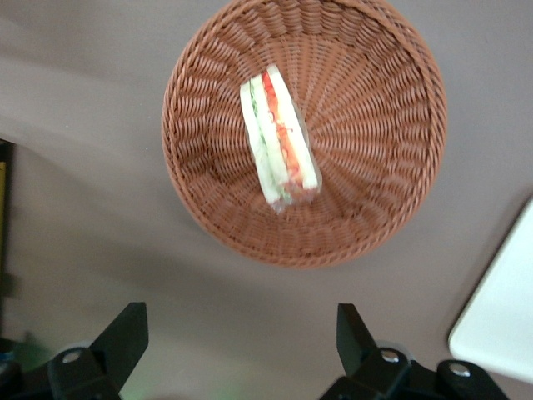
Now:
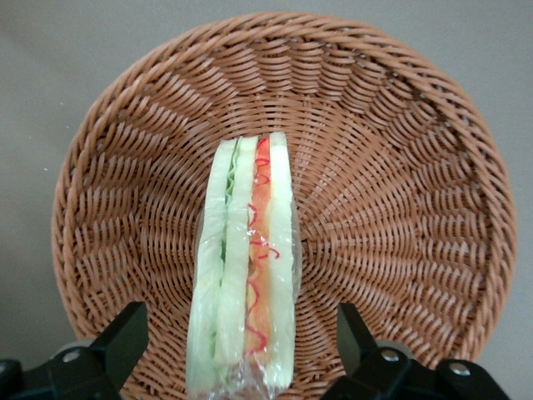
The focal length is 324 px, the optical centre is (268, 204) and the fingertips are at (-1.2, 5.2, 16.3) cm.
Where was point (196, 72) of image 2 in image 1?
[211, 50]
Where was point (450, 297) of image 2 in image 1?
[411, 164]
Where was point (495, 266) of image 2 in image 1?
[433, 138]
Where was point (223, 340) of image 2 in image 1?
[277, 174]
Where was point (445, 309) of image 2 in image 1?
[411, 171]
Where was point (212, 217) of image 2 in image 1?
[251, 126]
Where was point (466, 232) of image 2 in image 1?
[419, 118]
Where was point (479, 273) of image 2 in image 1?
[425, 144]
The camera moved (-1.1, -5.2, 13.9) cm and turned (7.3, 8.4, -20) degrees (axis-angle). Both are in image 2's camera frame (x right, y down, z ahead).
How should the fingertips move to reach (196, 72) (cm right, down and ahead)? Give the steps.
In image 1: (211, 50)
Lens distortion: small, but the shift is too small to rely on once the turn is undone
Depth ~ 19.7 cm
Right of the camera = (x - centre x) * depth / focal length = (196 - 268) * 19.7 / 324 = -4.4 cm
Down from the camera = (y - centre y) * depth / focal length = (72 - 204) * 19.7 / 324 = -8.0 cm
Offset = (right, down, depth) - fingertips = (-4.4, -8.0, 19.7) - (-1.2, 5.2, 16.3) = (-3.2, -13.2, 3.4) cm
Would the fingertips close on that exact spot? no
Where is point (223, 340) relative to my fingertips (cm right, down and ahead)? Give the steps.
In image 1: (277, 174)
Lens distortion: small
With the camera's turn undone = (277, 174) rotated by (-7.3, -8.4, 20) degrees = (233, 211)
Disparity in y = 211 - 340 = -129 px
Pixels from centre = 211 - 204 = 7 px
Depth = (focal length * move down - pixels from centre * move ahead) / disparity = (324 * (-5.2) - 7 * 13.9) / (-129) = (-1684.8 - 97.3) / (-129) = -1782.1 / (-129) = 13.8 cm
Right of the camera = (x - centre x) * depth / focal length = (223 - 268) * 13.8 / 324 = -1.9 cm
Down from the camera = (y - centre y) * depth / focal length = (340 - 204) * 13.8 / 324 = 5.8 cm
Offset = (right, down, depth) - fingertips = (-1.9, 5.8, 13.8) - (-1.2, 5.2, 16.3) = (-0.7, 0.6, -2.5) cm
Would the fingertips close on that exact spot? maybe
